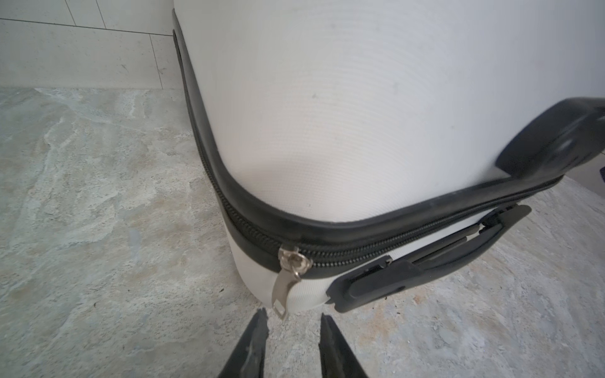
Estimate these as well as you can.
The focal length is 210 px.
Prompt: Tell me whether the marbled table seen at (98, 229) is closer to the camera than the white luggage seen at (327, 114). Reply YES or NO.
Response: NO

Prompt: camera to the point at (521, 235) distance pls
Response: It's 0.295 m away.

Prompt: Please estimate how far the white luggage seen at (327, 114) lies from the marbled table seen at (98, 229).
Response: My estimate is 0.240 m.

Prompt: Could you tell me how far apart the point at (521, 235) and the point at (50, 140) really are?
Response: Somewhere around 0.628 m.

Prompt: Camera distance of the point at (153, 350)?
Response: 0.146 m.

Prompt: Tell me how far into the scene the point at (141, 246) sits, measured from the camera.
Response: Roughly 0.192 m from the viewpoint.

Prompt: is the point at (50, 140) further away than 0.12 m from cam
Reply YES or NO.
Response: YES

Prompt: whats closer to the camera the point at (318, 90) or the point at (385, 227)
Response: It's the point at (318, 90).

